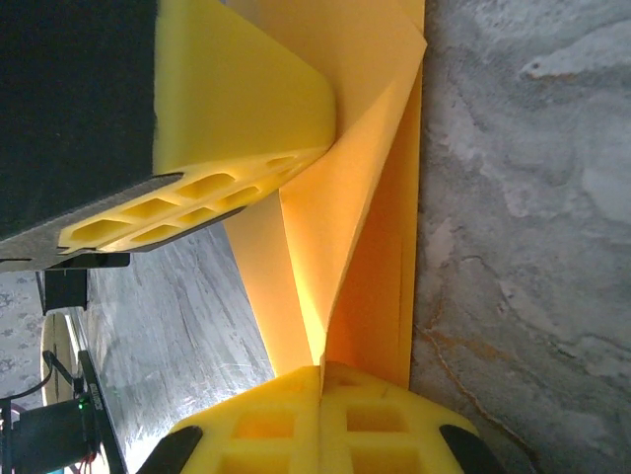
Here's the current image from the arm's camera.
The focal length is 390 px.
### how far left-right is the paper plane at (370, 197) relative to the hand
Roughly 1.0 centimeters right for the paper plane at (370, 197).

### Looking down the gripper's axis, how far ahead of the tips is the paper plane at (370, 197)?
0.9 centimeters or so.

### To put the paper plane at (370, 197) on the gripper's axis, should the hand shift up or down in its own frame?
For pointing at the paper plane at (370, 197), the required vertical shift in the tool frame is up.

